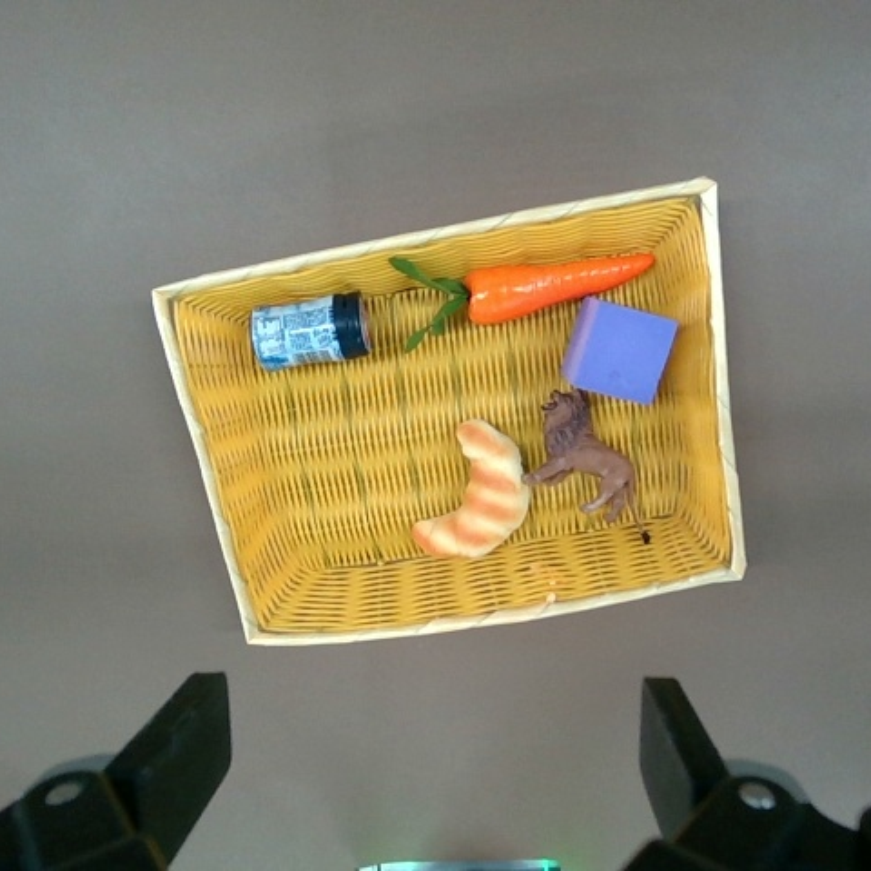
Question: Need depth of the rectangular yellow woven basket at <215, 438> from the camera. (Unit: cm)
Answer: Roughly 51.9cm

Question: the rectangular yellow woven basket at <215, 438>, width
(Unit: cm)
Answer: Roughly 38.3cm

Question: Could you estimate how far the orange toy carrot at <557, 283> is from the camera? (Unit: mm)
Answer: Roughly 509mm

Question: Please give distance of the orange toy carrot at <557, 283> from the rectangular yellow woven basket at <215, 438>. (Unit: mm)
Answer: Roughly 277mm

